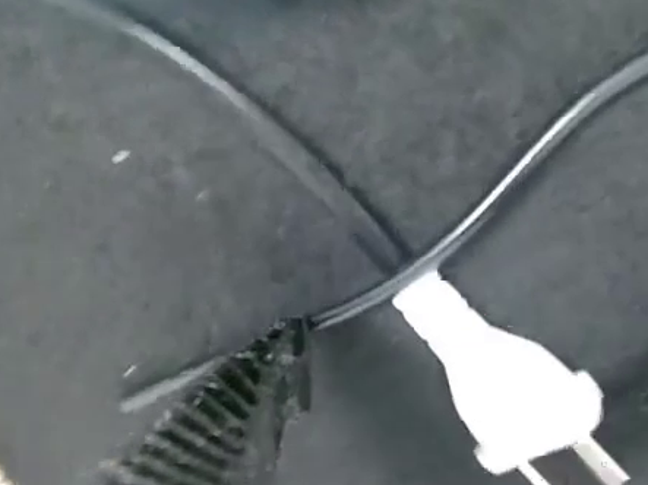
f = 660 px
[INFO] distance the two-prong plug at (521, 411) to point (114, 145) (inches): 3.4
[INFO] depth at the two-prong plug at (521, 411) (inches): 4.8
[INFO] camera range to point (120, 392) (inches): 5.6
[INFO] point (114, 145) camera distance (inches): 4.5
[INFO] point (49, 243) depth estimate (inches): 5.0
